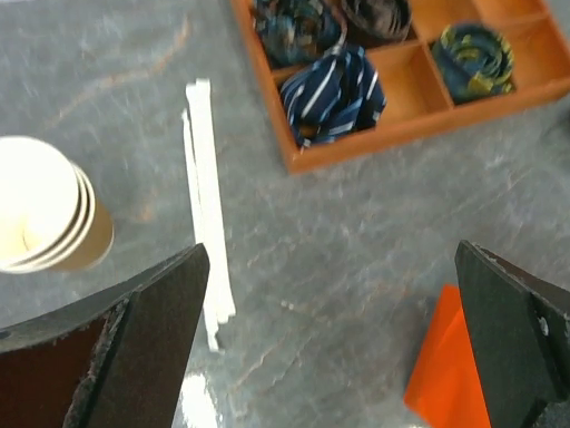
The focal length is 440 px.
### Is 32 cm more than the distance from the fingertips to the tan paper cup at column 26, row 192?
Yes.

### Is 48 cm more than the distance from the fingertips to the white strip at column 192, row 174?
Yes.

